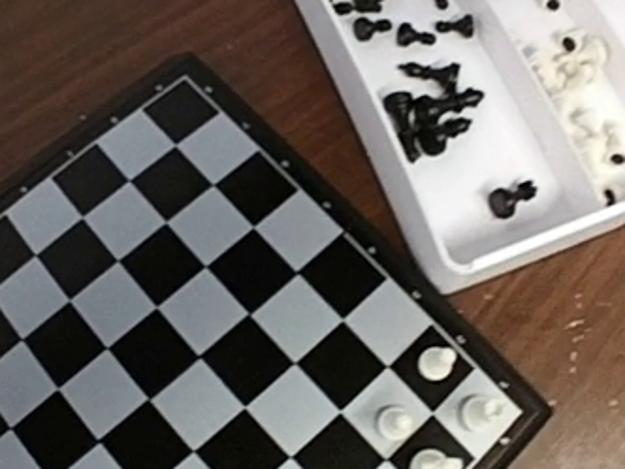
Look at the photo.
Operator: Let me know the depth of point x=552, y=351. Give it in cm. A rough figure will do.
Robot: 33 cm
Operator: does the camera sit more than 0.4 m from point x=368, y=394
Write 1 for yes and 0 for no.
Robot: 0
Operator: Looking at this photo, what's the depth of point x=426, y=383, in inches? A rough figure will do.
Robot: 12 in
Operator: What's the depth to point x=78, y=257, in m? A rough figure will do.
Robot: 0.30 m
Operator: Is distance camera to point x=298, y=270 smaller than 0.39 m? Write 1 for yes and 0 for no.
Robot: 1
